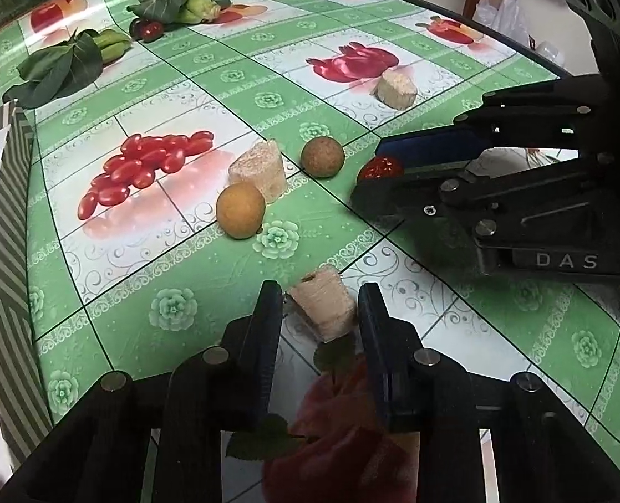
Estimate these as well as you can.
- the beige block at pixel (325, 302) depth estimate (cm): 11.4
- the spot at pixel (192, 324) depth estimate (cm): 12.7
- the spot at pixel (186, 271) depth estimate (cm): 14.0
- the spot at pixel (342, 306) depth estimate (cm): 11.6
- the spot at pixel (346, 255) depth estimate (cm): 14.7
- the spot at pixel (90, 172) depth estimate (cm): 17.0
